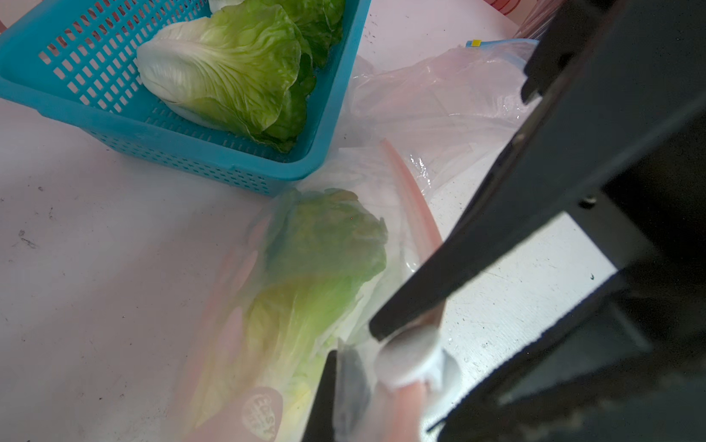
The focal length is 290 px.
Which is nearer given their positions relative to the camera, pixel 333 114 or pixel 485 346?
pixel 333 114

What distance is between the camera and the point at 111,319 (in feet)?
0.78

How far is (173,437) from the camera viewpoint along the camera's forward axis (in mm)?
218

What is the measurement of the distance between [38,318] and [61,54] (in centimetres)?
21.0

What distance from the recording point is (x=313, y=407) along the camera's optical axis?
72 mm

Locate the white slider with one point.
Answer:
(410, 355)

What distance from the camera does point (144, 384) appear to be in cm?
22.5

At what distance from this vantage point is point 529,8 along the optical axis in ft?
1.97

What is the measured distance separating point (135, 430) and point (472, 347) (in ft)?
0.97

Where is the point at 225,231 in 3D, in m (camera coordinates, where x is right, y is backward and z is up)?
(-0.130, -0.287, -0.009)

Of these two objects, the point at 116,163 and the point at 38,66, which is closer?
the point at 38,66

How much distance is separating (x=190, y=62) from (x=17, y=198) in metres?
0.20

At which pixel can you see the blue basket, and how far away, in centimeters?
(115, 126), 19.7 centimeters

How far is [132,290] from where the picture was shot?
24.8cm

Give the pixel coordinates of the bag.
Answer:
(213, 301)

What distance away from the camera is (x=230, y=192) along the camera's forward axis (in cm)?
30.3

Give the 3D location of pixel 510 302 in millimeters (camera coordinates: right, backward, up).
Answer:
(172, -327, -83)

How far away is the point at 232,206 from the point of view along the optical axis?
298 mm
